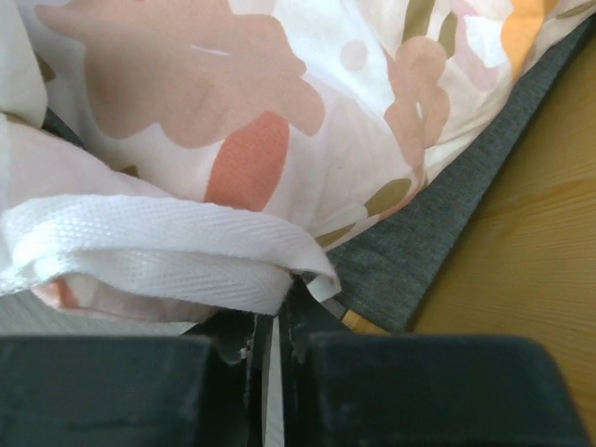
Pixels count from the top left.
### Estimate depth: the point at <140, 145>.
Around 4in.

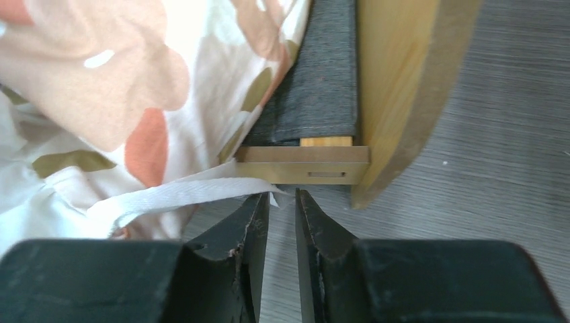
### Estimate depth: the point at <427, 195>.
Around 9in.

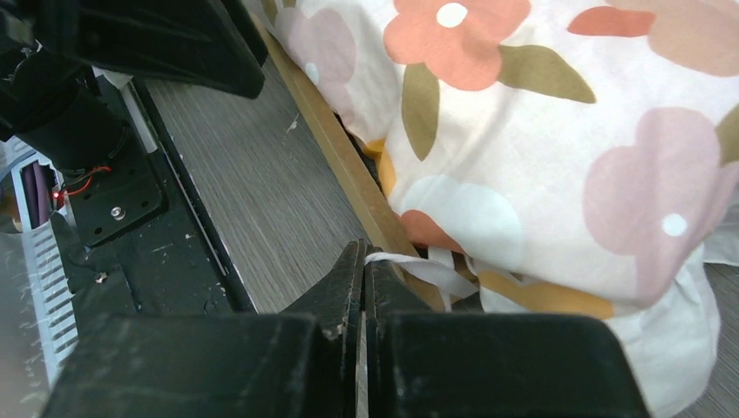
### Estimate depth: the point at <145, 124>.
Around 14in.

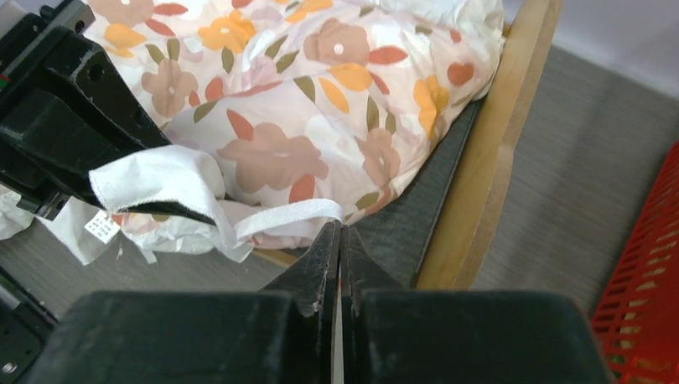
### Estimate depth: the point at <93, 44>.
Around 6in.

